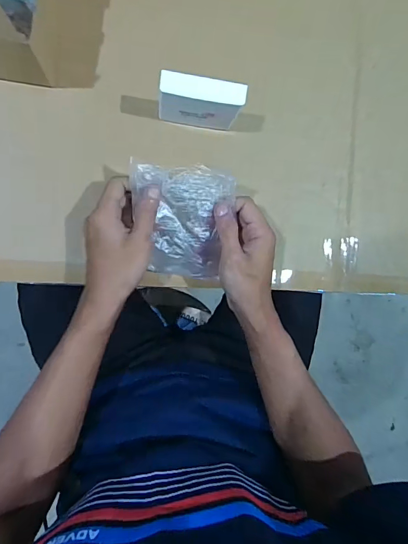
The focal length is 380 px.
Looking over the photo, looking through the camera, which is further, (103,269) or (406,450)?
(406,450)

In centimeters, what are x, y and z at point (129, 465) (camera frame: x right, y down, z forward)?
(-7.9, 20.7, 41.2)

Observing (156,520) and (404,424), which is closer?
(156,520)

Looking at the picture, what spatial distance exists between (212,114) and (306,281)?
0.243 m

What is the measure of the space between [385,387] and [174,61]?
1.337m

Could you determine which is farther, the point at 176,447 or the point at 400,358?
the point at 400,358

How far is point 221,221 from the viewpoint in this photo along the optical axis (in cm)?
40.2

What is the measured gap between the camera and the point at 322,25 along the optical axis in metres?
0.479

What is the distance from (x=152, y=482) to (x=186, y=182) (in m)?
0.292

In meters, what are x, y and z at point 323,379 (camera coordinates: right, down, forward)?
(0.415, 0.375, 1.336)

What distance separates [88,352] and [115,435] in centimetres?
10.9

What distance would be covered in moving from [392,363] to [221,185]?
1.260 meters

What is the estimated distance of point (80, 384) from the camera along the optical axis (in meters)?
0.388

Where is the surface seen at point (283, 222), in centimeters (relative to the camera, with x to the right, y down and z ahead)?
(10.1, -6.3, 49.2)

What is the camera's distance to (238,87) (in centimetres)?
38.6

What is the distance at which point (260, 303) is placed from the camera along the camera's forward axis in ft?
1.325

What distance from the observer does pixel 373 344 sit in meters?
1.371

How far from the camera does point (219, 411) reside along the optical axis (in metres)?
0.465

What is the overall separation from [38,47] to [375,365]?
1.373 meters

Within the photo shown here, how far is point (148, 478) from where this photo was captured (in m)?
0.359

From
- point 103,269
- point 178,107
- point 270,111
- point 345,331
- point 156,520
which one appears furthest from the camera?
point 345,331

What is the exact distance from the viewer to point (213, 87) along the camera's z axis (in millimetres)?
385

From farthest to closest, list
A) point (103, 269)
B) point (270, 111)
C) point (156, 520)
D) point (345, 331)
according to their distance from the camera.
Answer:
point (345, 331) → point (270, 111) → point (103, 269) → point (156, 520)
